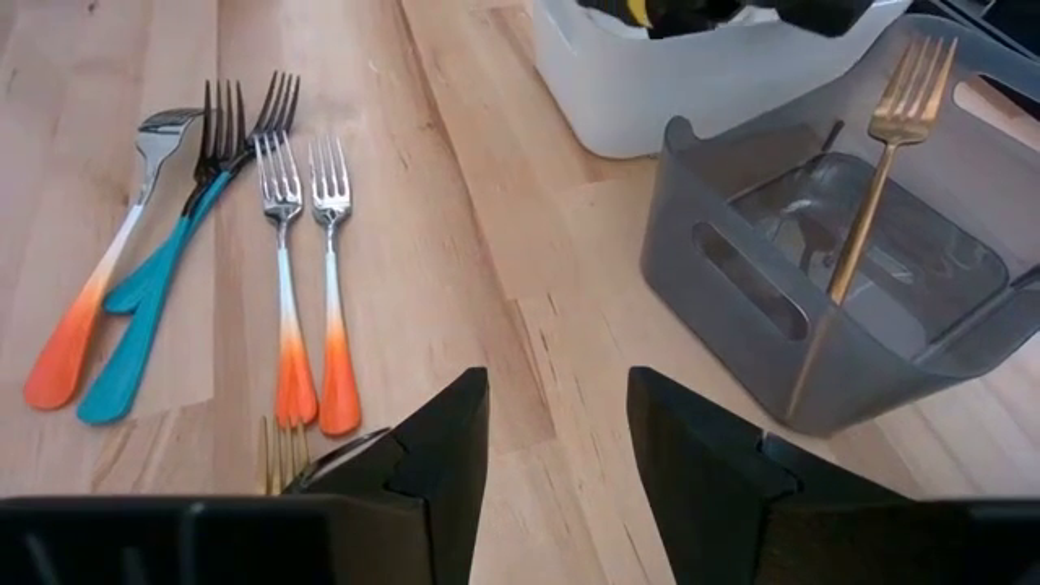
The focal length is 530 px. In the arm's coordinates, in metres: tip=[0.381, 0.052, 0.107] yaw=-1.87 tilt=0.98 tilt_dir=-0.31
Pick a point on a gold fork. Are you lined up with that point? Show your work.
Gold fork: at (902, 117)
Going straight down, the gripper lands at: (538, 520)
Offset right in the picture ≈ 0.179 m
Offset up in the picture ≈ 0.172 m
Picture right, in the arm's axes = (cos(yaw), sin(yaw)) = (cos(-1.87), sin(-1.87)) = (-0.295, -0.956)
Picture up, in the arm's axes = (-sin(yaw), cos(yaw)) = (0.956, -0.295)
Move = offset right × picture right + offset up × picture up = 0.179 × (-0.295, -0.956) + 0.172 × (0.956, -0.295) = (0.112, -0.222) m
Target = tip + move = (0.381, 0.052) + (0.112, -0.222) = (0.493, -0.170) m
Length of the move = √(0.112² + (-0.222)²) = 0.249 m
Lined up (within 0.02 m)? 0.249 ≥ 0.02, so no
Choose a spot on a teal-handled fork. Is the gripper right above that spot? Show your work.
Teal-handled fork: at (171, 262)
Going straight down, the gripper lands at: (538, 520)
Offset right in the picture ≈ -0.182 m
Offset up in the picture ≈ 0.119 m
Picture right, in the arm's axes = (cos(yaw), sin(yaw)) = (cos(-1.87), sin(-1.87)) = (-0.295, -0.956)
Picture up, in the arm's axes = (-sin(yaw), cos(yaw)) = (0.956, -0.295)
Move = offset right × picture right + offset up × picture up = -0.182 × (-0.295, -0.956) + 0.119 × (0.956, -0.295) = (0.167, 0.139) m
Target = tip + move = (0.381, 0.052) + (0.167, 0.139) = (0.548, 0.191) m
Length of the move = √(0.167² + 0.139²) = 0.217 m
Lined up (within 0.02 m)? 0.217 ≥ 0.02, so no
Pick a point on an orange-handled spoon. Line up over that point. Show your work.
Orange-handled spoon: at (91, 307)
Going straight down, the gripper lands at: (538, 520)
Offset right in the picture ≈ -0.207 m
Offset up in the picture ≈ 0.089 m
Picture right, in the arm's axes = (cos(yaw), sin(yaw)) = (cos(-1.87), sin(-1.87)) = (-0.295, -0.956)
Picture up, in the arm's axes = (-sin(yaw), cos(yaw)) = (0.956, -0.295)
Move = offset right × picture right + offset up × picture up = -0.207 × (-0.295, -0.956) + 0.089 × (0.956, -0.295) = (0.146, 0.172) m
Target = tip + move = (0.381, 0.052) + (0.146, 0.172) = (0.527, 0.224) m
Length of the move = √(0.146² + 0.172²) = 0.226 m
Lined up before the move (within 0.02 m)? 0.226 ≥ 0.02, so no
